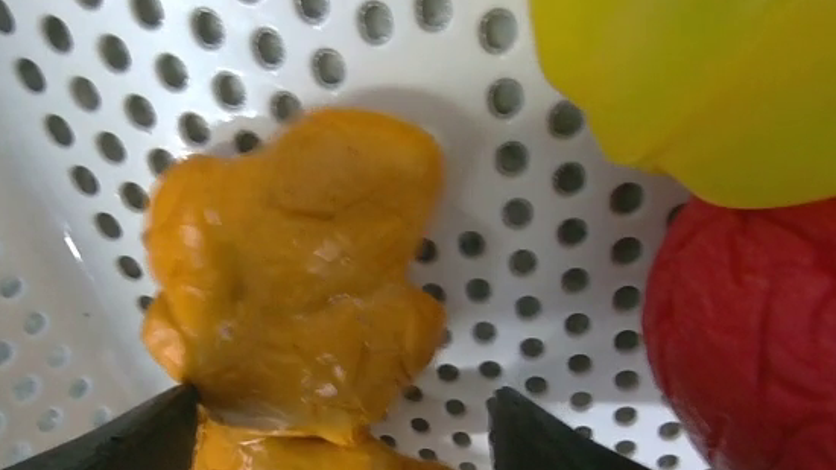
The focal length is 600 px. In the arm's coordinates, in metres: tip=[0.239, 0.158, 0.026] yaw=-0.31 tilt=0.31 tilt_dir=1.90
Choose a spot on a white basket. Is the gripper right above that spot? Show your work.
White basket: pixel (31, 88)
Where the gripper would land: (340, 399)
Offset right in the picture ≈ -0.069 m
Offset up in the picture ≈ 0.070 m
Picture right, in the arm's axes = (cos(yaw), sin(yaw)) = (cos(-0.31), sin(-0.31)) = (0.952, -0.305)
Picture up, in the arm's axes = (-sin(yaw), cos(yaw)) = (0.305, 0.952)
Move = offset right × picture right + offset up × picture up = -0.069 × (0.952, -0.305) + 0.070 × (0.305, 0.952) = (-0.044, 0.088) m
Target = tip + move = (0.239, 0.158) + (-0.044, 0.088) = (0.195, 0.246) m
Distance to move = √((-0.044)² + 0.088²) = 0.098 m
Lined up (within 0.02 m)? 0.098 ≥ 0.02, so no
